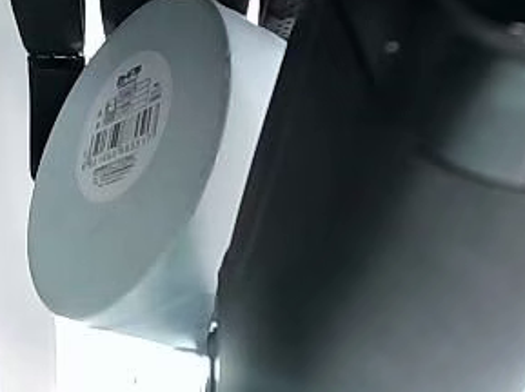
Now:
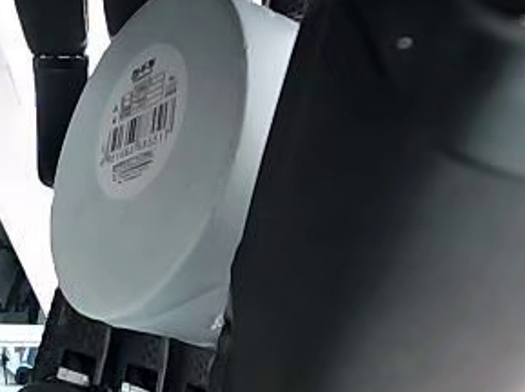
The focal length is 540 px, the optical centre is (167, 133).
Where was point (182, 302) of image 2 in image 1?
moved
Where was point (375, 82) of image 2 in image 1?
on the gripper
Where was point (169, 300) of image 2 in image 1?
moved
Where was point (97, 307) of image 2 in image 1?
on the gripper
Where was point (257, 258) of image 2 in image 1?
on the gripper
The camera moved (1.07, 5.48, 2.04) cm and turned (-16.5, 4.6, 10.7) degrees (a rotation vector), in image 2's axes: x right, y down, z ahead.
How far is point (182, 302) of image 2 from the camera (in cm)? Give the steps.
In image 1: it moved, so can't triangulate
Depth by eye ≈ 8.5 cm
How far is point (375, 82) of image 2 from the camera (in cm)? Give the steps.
In image 1: it moves with the camera, so can't triangulate
Depth by eye ≈ 4.7 cm
